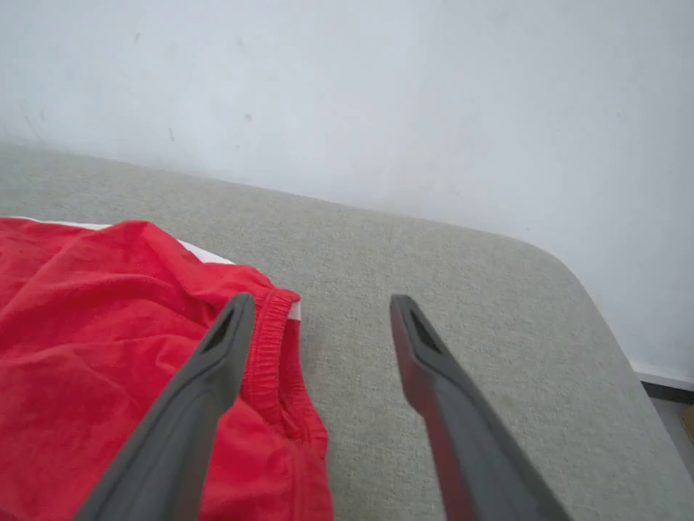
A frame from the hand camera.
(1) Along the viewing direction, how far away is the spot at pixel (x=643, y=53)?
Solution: 14.3 inches.
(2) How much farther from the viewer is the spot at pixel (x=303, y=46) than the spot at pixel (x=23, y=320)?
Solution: 8.8 inches.
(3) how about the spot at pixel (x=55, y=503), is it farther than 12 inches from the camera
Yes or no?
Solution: No.
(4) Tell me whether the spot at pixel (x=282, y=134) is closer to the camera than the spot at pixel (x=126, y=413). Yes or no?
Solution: No.
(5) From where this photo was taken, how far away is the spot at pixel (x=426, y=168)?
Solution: 18.9 inches.
